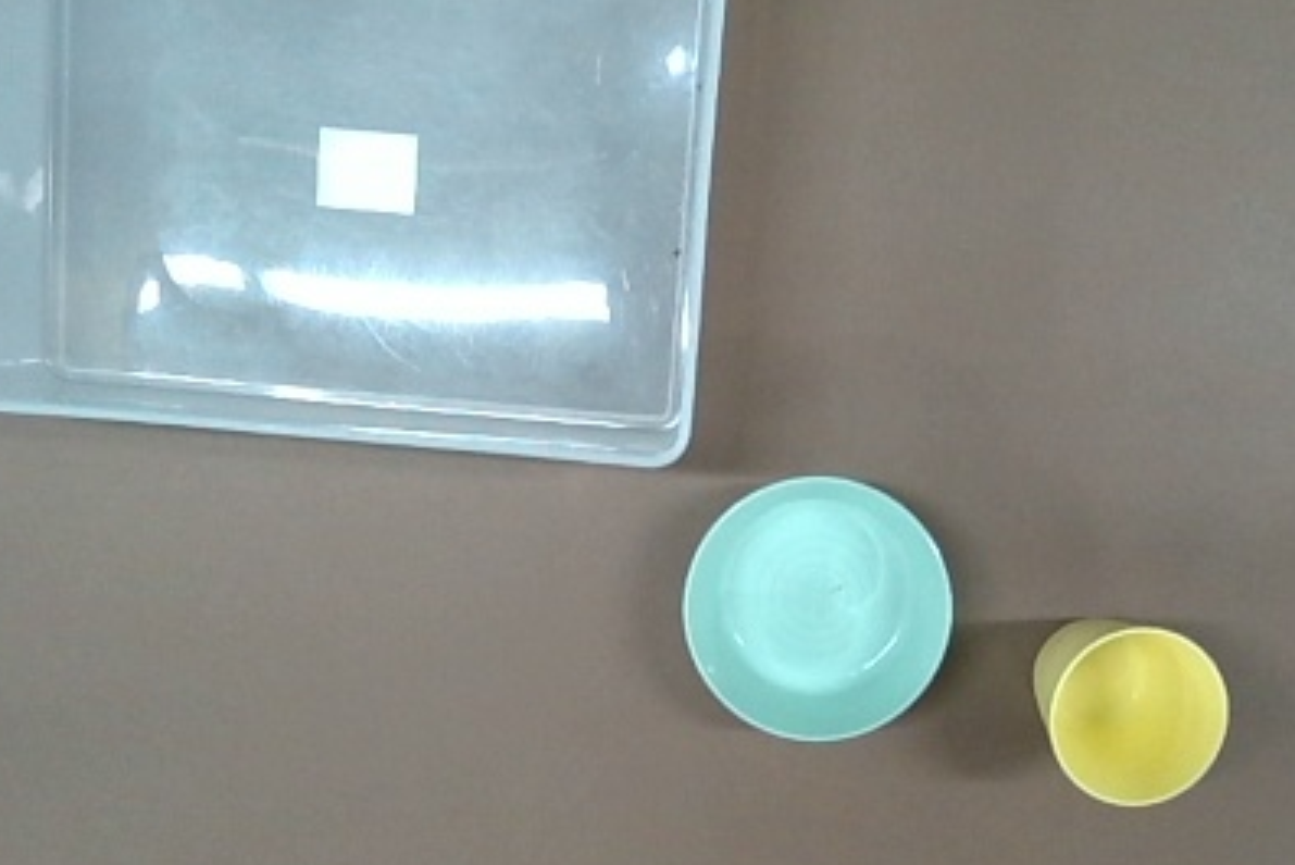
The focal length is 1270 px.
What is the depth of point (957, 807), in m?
0.623
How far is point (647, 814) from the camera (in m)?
0.620
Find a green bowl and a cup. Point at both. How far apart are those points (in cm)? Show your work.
Green bowl: at (820, 592), depth ≈ 60.7 cm
Cup: at (1130, 696), depth ≈ 55.7 cm
Offset across the image ≈ 14.3 cm
Depth offset = 60.7 − 55.7 = 5.0 cm
Distance = √(offset across the image² + depth offset²) = √(14.3² + 5.0²) = 15.1 cm
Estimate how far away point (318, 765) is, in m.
0.613
